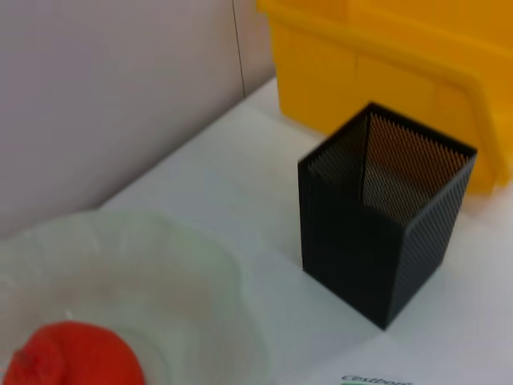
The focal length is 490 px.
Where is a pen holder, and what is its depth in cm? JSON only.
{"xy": [381, 217], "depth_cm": 25.0}
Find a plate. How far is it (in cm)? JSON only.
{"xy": [144, 265], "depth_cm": 34.0}
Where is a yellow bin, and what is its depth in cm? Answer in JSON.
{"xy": [385, 72], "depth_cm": 34.5}
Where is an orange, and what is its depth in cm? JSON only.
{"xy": [72, 356], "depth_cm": 27.0}
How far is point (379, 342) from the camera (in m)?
0.315
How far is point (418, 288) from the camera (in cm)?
33.0
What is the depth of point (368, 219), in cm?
25.8
